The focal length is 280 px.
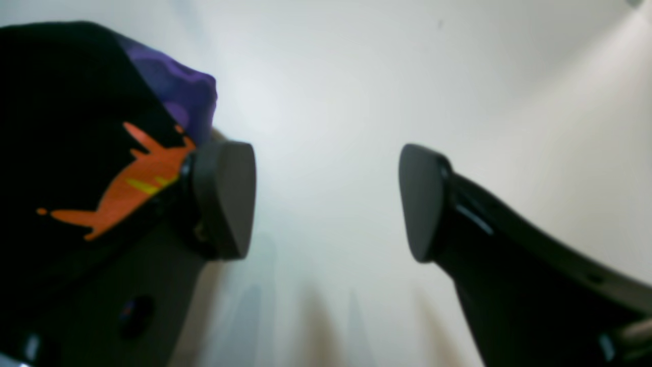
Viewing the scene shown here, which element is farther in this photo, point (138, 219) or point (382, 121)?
point (382, 121)

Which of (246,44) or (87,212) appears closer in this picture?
(87,212)

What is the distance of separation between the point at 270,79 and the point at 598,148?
0.294m

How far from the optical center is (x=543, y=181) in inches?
9.07

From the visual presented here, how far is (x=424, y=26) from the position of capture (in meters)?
0.267

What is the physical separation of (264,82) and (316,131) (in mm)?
62

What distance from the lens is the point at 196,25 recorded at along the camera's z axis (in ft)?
0.808

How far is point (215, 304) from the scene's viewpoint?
0.190m

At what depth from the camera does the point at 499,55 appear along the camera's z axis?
26.4cm

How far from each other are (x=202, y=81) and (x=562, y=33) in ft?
1.131

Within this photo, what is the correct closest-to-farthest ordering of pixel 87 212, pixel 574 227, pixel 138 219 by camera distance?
pixel 138 219 < pixel 87 212 < pixel 574 227

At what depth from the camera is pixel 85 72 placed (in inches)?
5.64

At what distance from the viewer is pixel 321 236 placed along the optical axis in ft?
0.681

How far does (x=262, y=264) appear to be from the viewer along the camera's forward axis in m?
0.200

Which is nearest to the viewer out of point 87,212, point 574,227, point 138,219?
point 138,219

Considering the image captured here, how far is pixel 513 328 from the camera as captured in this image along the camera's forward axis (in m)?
0.061

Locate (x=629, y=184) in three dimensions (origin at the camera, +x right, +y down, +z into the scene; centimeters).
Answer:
(26.2, 0.0, 23.6)

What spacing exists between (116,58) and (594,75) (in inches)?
15.46

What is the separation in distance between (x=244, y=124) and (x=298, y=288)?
0.437ft

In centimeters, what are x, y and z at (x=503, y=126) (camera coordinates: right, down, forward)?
(15.4, -5.0, 24.2)

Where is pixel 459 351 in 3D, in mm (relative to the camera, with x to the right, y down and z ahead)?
(92, 116, 192)

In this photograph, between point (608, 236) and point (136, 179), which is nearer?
point (136, 179)

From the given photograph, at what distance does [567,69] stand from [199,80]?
32.7 cm
